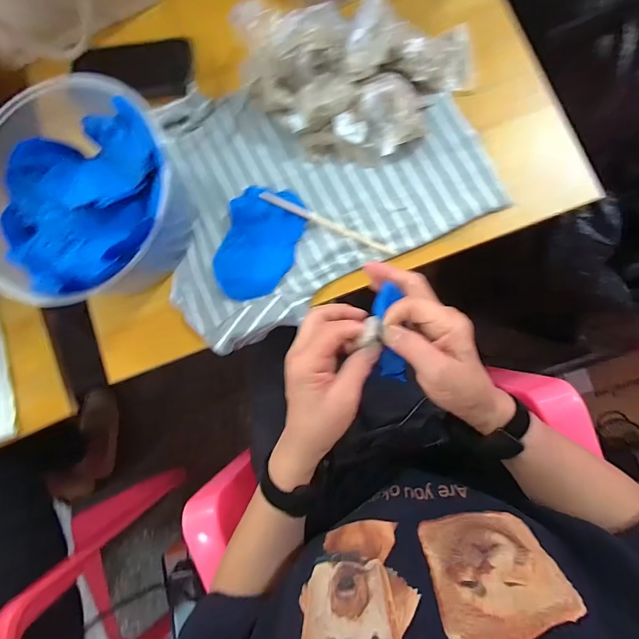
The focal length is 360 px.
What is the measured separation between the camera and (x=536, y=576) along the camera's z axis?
237 mm

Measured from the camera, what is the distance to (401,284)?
331 millimetres

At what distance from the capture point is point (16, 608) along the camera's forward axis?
500 mm

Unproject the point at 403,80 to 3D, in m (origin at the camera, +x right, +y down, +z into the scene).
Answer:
(0.091, -0.261, 0.387)

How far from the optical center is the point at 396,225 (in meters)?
0.405

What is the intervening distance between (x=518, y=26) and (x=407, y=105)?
0.550 feet

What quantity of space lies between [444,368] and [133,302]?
38.5 centimetres

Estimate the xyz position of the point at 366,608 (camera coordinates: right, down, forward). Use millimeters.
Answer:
(33, 205, 256)

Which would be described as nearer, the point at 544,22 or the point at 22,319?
the point at 22,319

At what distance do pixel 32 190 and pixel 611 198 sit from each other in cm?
75.9

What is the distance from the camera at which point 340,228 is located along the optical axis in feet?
1.346

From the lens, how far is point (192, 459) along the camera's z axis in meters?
1.012

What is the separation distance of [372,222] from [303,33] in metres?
0.208

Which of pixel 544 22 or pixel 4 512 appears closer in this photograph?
pixel 4 512

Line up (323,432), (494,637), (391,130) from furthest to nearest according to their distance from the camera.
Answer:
(391,130), (323,432), (494,637)

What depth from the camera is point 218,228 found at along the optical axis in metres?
0.432

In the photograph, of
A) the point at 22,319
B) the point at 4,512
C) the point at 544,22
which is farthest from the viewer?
the point at 544,22

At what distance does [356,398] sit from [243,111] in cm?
37.3

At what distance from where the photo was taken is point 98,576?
655 millimetres

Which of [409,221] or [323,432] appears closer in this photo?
[323,432]

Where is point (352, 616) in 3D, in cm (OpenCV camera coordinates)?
(2.3, 20.9, 25.3)

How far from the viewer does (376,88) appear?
37.9 centimetres

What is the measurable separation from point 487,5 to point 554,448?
48.9 centimetres
